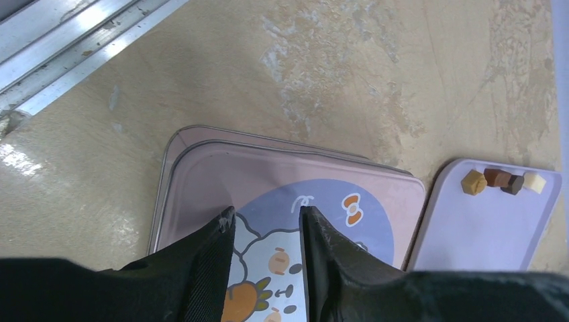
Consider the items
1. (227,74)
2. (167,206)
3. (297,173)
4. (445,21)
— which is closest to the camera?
(167,206)

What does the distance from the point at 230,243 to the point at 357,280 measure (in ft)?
0.251

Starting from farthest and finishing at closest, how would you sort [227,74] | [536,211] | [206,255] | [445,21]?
[536,211] > [445,21] > [227,74] > [206,255]

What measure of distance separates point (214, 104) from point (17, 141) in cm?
10.4

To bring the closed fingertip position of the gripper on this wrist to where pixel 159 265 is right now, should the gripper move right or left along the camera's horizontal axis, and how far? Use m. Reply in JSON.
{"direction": "left", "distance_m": 0.025}

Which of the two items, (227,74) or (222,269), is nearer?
(222,269)

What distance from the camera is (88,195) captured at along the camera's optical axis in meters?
0.170

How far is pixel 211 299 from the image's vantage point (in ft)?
0.306

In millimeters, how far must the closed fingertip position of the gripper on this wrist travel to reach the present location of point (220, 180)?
31

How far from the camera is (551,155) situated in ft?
1.409

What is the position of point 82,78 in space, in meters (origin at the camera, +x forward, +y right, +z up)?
(0.155, -0.112, 0.047)

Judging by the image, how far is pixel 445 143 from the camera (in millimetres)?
307

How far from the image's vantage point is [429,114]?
0.927ft

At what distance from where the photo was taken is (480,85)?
0.306m

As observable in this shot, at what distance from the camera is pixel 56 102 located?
0.152 m

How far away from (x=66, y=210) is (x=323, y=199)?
0.499 feet

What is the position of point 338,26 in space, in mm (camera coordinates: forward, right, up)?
(213, 37, 102)

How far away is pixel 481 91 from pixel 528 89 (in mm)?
96

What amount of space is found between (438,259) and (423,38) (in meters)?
0.266

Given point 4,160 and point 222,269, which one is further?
point 4,160

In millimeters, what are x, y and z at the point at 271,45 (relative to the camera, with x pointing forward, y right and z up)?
(194, -12, 80)

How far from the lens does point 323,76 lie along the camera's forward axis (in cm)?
21.8

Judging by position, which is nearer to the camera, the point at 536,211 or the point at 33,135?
the point at 33,135

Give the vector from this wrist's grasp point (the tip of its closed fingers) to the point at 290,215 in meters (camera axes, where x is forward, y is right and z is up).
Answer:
(0.019, 0.009, -0.005)

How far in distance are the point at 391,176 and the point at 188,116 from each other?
0.138 m

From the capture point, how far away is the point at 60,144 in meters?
0.157

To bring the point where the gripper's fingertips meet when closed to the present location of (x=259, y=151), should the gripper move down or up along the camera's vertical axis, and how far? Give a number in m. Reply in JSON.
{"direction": "up", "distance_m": 0.032}
